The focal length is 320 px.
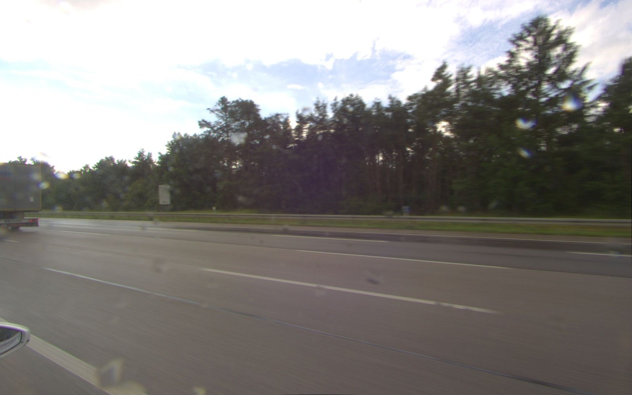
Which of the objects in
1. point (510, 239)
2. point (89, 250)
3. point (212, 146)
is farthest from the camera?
point (212, 146)

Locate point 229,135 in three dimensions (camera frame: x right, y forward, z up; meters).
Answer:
(-12.00, 44.60, 9.04)

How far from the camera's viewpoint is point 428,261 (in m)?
8.83

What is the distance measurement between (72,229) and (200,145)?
3089cm

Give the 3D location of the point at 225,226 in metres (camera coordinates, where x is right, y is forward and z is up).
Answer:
(-6.50, 23.26, -1.62)

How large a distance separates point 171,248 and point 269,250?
11.7ft

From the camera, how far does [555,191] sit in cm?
2562

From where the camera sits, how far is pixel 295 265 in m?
8.22

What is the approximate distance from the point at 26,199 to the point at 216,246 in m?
15.5

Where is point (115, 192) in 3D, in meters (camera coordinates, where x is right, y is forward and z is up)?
(-39.24, 63.03, 2.01)

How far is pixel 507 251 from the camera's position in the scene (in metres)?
10.4

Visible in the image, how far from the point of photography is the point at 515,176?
80.8 ft

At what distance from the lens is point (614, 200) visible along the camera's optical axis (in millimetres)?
26074

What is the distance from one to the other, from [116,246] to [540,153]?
30.3 meters

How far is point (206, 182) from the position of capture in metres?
53.1

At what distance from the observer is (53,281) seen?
6521mm

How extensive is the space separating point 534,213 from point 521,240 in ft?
58.5

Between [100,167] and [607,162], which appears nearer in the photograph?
[607,162]

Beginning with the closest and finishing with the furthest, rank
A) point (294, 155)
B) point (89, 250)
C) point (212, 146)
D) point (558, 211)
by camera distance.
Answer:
1. point (89, 250)
2. point (558, 211)
3. point (294, 155)
4. point (212, 146)

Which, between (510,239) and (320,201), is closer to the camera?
(510,239)

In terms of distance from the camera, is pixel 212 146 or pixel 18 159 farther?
pixel 212 146

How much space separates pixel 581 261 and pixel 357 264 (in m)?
5.96

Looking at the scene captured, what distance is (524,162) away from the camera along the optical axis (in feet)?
84.6
